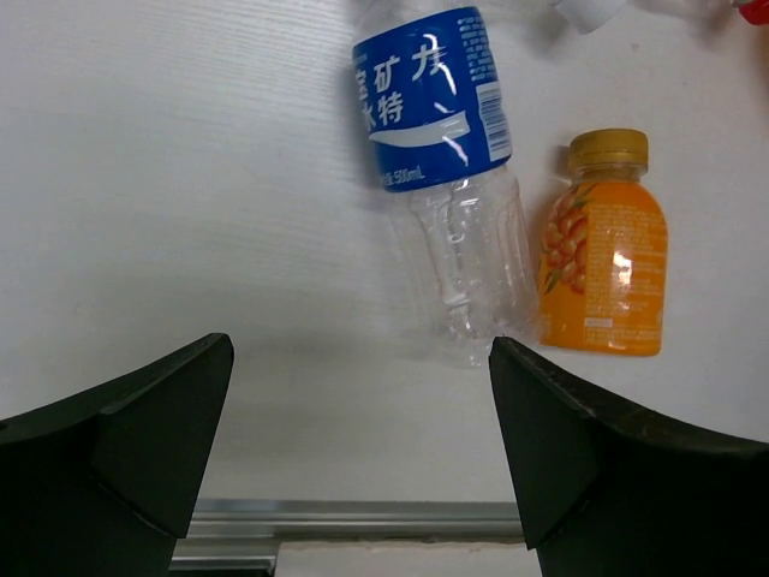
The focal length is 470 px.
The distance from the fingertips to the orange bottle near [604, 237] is 14.9 centimeters.
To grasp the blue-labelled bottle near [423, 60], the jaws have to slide right.
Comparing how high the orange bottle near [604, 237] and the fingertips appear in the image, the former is higher.
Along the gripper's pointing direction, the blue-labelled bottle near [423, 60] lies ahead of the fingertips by 11.1 centimeters.
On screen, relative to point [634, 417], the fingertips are higher.
